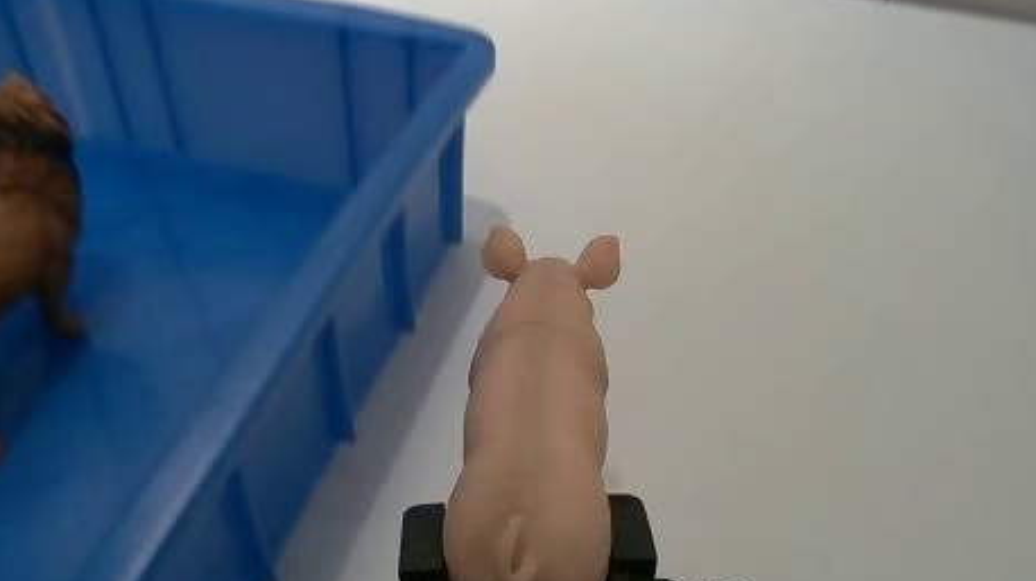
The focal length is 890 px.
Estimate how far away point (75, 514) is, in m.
0.229
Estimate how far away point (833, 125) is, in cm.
38.5
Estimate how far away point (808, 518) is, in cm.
24.1
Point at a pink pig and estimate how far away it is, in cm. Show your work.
Position in the image: (530, 527)
Endpoints: (465, 451), (602, 460)
Apparent size = sqrt((602 - 465)^2 + (460 - 451)^2) = 137 px
Real size ≈ 2.5 cm
Depth = focal length * real size / apparent size = 890 * 2.5 / 137 = 16.2 cm
